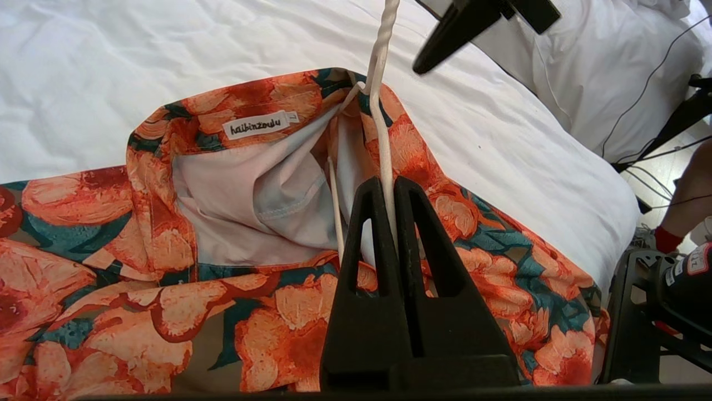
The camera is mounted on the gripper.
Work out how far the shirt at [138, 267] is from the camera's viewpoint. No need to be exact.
267 mm
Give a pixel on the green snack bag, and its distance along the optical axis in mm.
I can't tell, because I don't see any green snack bag.
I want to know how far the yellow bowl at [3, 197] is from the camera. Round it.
I can't answer that: there isn't a yellow bowl in the photo.
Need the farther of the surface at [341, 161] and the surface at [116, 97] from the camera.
the surface at [116, 97]
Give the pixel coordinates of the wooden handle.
I don't see a wooden handle.
